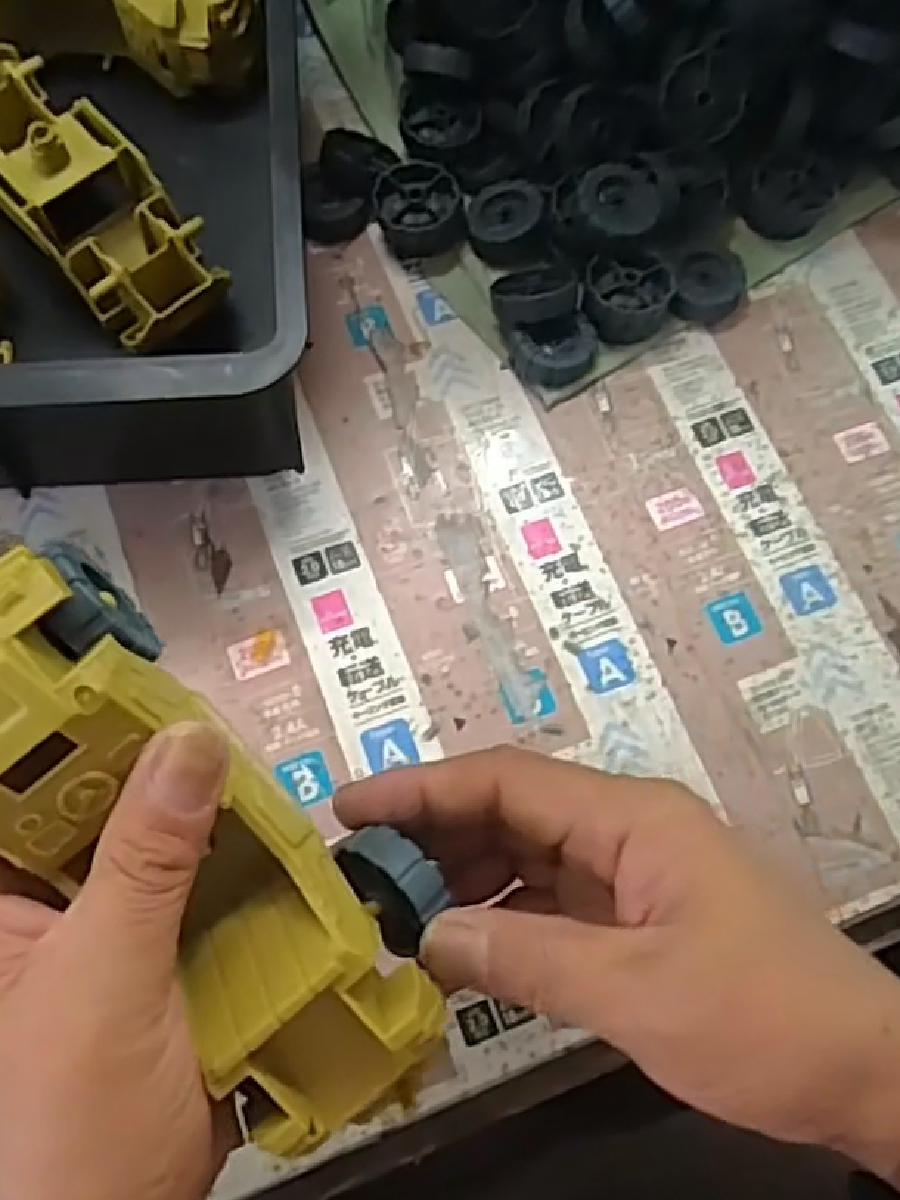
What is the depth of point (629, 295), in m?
0.432
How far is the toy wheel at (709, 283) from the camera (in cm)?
45.1
